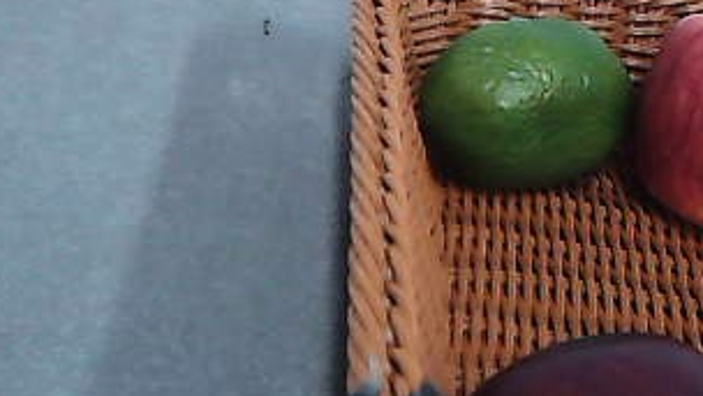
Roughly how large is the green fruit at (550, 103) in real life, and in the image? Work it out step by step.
Actual size ~ 7.2 cm
Edge pixels: (422, 103), (630, 103)
Apparent size = 630 - 422 = 208 px
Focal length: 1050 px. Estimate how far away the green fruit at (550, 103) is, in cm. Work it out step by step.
Distance from the camera = focal length * actual size / apparent size = 1050 * 7.2 / 208 = 36.3 cm
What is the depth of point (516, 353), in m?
0.300
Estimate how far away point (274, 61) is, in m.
0.441
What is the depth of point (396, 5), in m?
0.374
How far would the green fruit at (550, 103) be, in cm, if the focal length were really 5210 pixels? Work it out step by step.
Distance from the camera = focal length * actual size / apparent size = 5210 * 7.2 / 208 = 180.3 cm
